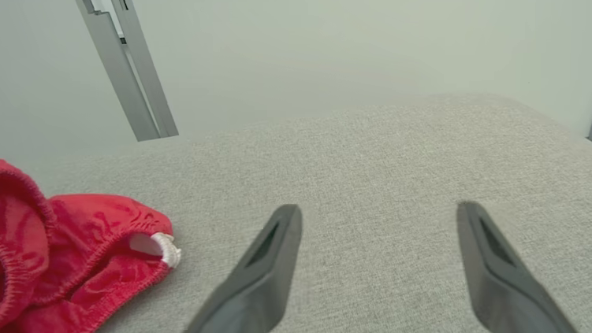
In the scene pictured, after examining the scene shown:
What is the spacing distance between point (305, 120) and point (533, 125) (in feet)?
0.825

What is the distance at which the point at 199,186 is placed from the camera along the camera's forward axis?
1.145 ft

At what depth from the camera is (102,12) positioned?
677 millimetres

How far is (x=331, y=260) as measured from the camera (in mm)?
249

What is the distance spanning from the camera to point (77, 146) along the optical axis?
0.778 m

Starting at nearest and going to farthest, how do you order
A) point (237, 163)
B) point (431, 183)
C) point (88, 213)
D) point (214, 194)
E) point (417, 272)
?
point (417, 272) < point (88, 213) < point (431, 183) < point (214, 194) < point (237, 163)

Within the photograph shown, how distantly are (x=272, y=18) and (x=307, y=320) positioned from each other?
58.9 cm

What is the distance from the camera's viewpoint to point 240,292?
3.19 inches

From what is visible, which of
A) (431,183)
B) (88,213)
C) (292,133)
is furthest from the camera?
(292,133)

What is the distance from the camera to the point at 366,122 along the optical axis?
0.427m

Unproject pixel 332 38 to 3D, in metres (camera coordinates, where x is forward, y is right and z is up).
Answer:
(0.717, 0.068, 0.232)

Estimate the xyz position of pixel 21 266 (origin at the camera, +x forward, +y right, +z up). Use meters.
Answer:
(0.215, -0.137, -0.051)

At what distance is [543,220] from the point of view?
9.76 inches

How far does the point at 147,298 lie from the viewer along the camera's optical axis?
247 millimetres

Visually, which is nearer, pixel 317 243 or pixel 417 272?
pixel 417 272

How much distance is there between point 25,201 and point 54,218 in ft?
0.057

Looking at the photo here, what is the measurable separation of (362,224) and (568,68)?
0.795m

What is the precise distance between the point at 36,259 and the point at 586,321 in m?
0.297

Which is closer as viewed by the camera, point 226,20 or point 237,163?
point 237,163

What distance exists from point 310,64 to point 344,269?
0.558m

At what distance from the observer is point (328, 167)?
347 millimetres

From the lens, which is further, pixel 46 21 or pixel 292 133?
pixel 46 21

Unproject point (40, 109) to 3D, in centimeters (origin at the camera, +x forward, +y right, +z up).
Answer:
(74.1, -43.1, 9.6)
